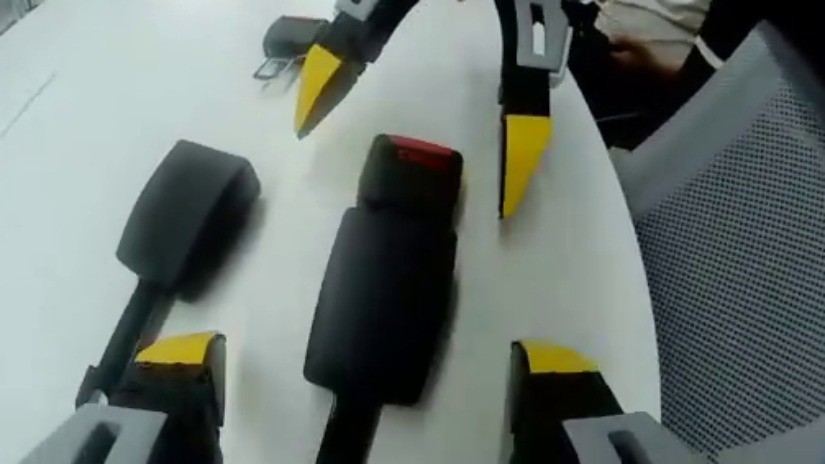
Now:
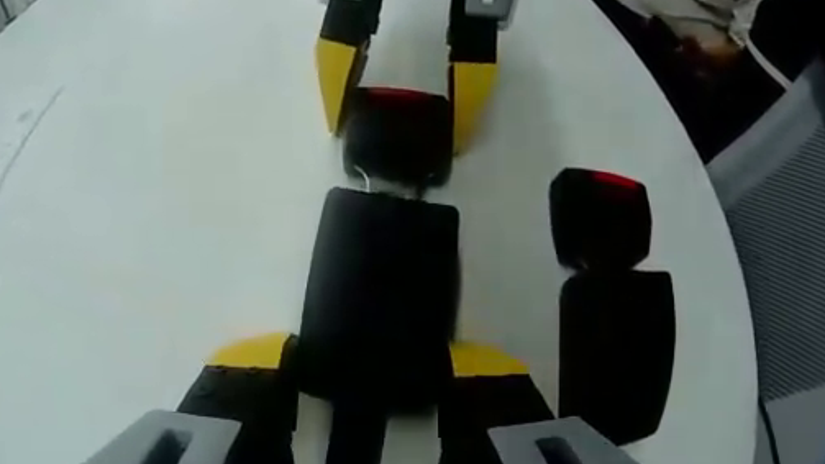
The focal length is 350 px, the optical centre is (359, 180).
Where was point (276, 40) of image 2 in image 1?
[209, 39]
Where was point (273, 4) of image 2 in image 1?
[221, 11]
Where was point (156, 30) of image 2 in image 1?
[132, 28]
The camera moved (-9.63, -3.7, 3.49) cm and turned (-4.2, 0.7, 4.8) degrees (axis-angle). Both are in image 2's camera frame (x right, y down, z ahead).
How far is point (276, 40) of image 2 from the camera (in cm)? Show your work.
In image 1: (209, 39)
Lens distortion: too large to triangulate
Depth ≈ 24.8 cm
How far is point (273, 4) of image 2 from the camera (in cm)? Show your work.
In image 1: (221, 11)
Lens distortion: too large to triangulate
Depth ≈ 28.8 cm
